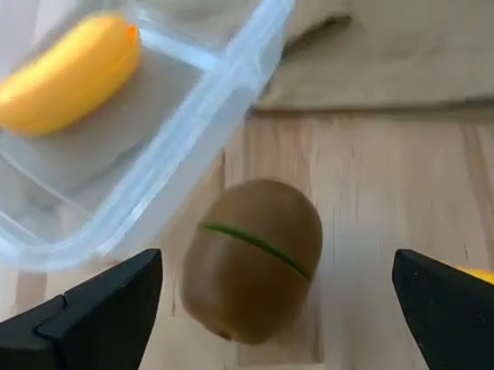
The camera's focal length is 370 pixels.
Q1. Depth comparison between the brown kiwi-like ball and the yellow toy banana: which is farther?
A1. the yellow toy banana

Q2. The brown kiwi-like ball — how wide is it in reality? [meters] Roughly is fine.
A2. 0.05 m

